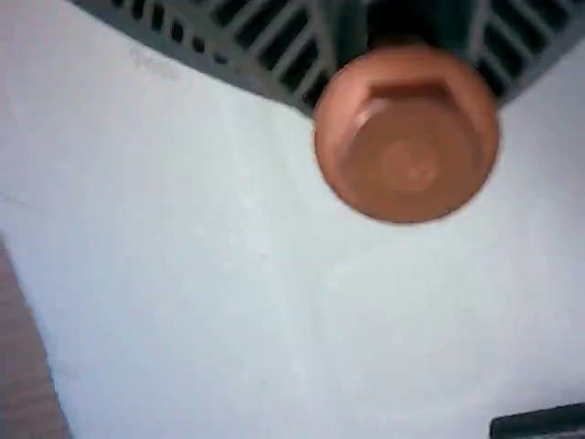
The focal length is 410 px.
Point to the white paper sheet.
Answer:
(184, 303)

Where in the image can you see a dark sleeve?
(539, 423)

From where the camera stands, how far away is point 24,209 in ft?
0.719
